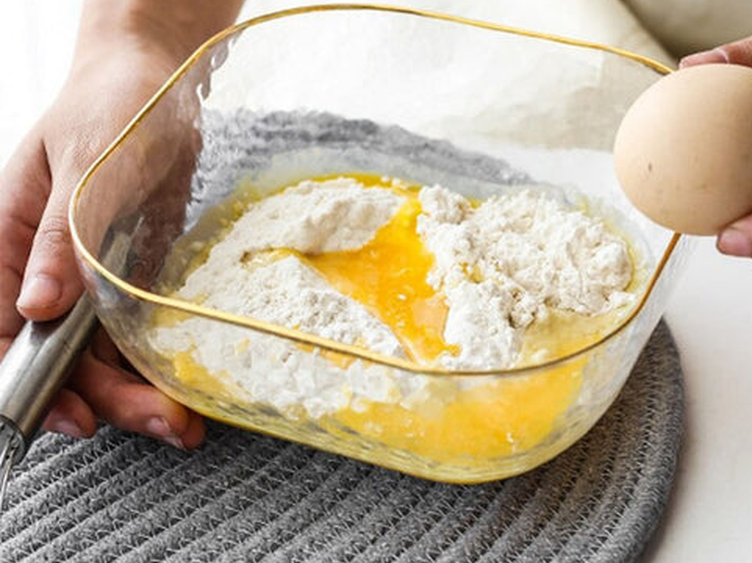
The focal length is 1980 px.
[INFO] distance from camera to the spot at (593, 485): 0.593 m.
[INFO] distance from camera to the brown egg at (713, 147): 0.542 m.
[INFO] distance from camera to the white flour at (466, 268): 0.610 m.
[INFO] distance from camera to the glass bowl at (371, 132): 0.696 m.
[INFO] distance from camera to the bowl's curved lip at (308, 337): 0.530 m.
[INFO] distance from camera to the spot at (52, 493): 0.590 m.
